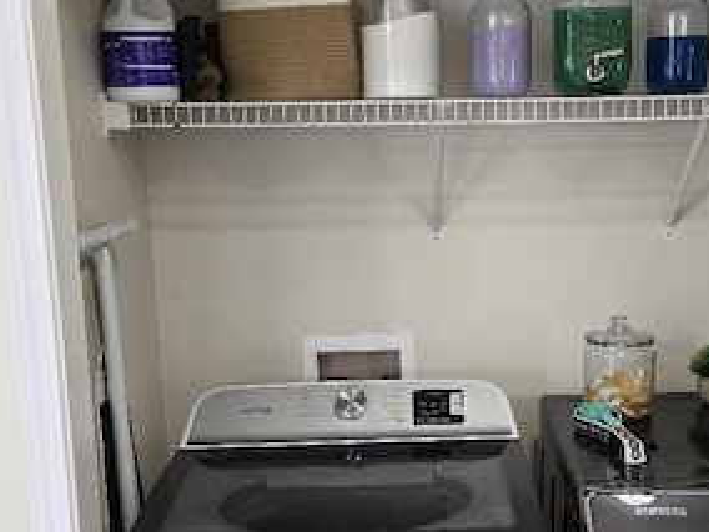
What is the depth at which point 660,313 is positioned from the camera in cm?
218

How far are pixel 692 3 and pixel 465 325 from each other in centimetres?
80

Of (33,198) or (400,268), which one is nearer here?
(33,198)

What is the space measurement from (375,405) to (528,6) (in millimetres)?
813

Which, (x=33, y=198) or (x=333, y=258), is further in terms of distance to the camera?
(x=333, y=258)

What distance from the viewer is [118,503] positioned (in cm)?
173

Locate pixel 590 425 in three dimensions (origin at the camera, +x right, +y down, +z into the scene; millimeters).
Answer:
(425, 288, 1792)

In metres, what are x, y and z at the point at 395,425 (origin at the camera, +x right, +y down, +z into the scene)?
(0.08, 0.31, 1.97)

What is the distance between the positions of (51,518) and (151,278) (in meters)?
0.87

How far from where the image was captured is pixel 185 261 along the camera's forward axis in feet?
7.23

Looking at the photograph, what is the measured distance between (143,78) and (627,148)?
0.98 m

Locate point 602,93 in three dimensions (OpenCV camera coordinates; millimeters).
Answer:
(448, -309, 1826)

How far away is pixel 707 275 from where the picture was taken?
7.07 feet

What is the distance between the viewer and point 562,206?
2155 mm

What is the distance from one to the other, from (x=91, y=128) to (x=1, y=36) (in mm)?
489

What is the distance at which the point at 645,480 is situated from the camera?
156 cm

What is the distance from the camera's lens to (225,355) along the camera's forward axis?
7.31 ft

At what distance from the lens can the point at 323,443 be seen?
76.4 inches

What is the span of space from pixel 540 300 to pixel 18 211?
119cm

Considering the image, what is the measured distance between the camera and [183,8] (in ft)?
6.92

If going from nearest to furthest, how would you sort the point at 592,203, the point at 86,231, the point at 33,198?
the point at 33,198 < the point at 86,231 < the point at 592,203

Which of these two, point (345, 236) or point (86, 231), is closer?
point (86, 231)

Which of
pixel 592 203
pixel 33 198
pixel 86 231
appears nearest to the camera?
pixel 33 198
